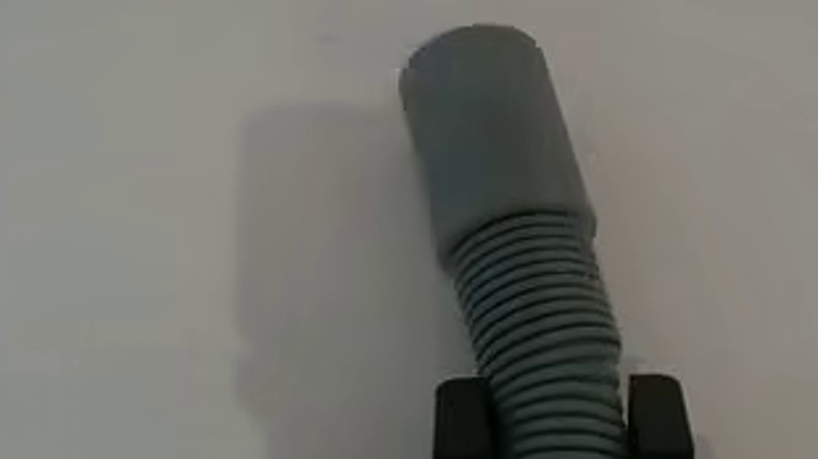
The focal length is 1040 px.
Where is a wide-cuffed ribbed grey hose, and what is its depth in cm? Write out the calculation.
Pixel: (521, 283)
Edge pixels: (470, 337), (613, 313)
Span in the image = sqrt((613 - 470)**2 + (337 - 313)**2) = 145 px
Physical span ~ 2.4 cm
Depth = focal length * physical span / span in the image = 1040 * 2.4 / 145 = 17.2 cm
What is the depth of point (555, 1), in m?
0.215
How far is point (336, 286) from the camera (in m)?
0.184
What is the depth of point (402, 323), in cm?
18.2
